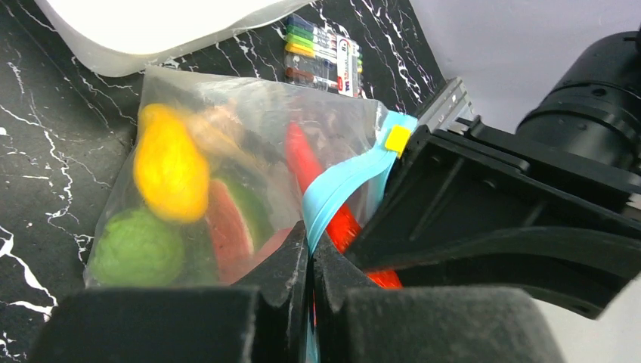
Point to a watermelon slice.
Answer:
(231, 222)

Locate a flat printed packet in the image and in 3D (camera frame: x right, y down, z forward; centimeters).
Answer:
[320, 53], at (0.9, -19.2, 47.6)

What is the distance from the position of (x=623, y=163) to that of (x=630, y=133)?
0.015 meters

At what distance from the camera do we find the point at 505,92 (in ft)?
2.252

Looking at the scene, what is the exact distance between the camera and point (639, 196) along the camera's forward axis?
12.3 cm

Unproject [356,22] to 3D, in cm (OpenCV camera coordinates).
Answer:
(7.0, -27.1, 54.3)

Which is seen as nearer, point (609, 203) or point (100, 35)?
point (609, 203)

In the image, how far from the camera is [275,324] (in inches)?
1.83

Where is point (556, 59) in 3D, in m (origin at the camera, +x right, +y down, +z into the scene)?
(0.441, -0.228, 0.588)

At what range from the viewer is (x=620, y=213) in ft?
0.414

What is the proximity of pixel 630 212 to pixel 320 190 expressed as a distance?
120 mm

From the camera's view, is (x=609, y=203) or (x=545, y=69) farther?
(x=545, y=69)

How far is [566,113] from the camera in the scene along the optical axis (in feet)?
0.551

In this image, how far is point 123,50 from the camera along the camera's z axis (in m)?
0.201

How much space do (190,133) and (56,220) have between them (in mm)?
150

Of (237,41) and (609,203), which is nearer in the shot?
(609,203)

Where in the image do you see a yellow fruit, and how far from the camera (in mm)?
(169, 175), 259 mm

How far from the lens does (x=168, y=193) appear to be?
0.260 meters

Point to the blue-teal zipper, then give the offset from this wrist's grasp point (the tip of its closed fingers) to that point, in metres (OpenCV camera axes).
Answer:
(340, 181), offset (0.011, -0.020, -0.032)

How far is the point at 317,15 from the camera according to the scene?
0.491 m

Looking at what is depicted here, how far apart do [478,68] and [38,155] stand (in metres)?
0.751
